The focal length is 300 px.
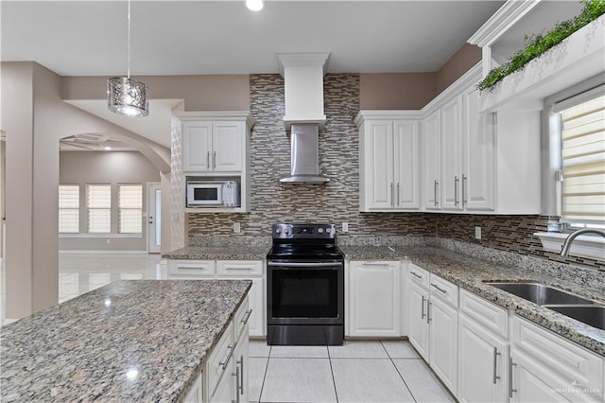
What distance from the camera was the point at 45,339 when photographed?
101 cm

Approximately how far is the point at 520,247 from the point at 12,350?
2874mm

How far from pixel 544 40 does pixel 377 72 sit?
7.12 feet

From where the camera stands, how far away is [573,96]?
1814 mm

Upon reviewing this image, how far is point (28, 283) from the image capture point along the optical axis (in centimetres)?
338

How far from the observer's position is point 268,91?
358cm

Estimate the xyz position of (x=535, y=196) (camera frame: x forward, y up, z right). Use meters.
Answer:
(2.05, 0.04, 1.61)

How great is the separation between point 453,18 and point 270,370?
337 cm

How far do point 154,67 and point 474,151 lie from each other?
3453 millimetres

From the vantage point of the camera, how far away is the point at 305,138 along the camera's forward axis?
10.9ft

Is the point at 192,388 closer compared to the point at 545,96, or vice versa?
the point at 192,388

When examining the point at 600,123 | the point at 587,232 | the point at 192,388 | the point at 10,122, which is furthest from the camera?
the point at 10,122

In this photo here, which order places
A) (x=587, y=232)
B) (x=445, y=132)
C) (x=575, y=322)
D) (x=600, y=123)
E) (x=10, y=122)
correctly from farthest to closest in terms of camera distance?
1. (x=10, y=122)
2. (x=445, y=132)
3. (x=600, y=123)
4. (x=587, y=232)
5. (x=575, y=322)

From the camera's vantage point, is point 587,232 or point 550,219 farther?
point 550,219

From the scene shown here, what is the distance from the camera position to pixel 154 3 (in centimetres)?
238

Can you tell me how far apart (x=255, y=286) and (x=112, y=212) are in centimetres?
721

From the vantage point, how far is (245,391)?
1.63 metres

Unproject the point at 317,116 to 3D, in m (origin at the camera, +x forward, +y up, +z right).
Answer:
(3.21, 0.91, 0.16)

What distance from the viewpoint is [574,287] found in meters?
1.68

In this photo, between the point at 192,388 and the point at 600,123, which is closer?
the point at 192,388

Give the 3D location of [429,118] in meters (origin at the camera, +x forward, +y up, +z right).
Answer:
(2.97, 0.83, 1.27)

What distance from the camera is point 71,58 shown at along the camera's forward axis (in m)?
3.26

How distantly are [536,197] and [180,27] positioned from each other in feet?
10.5
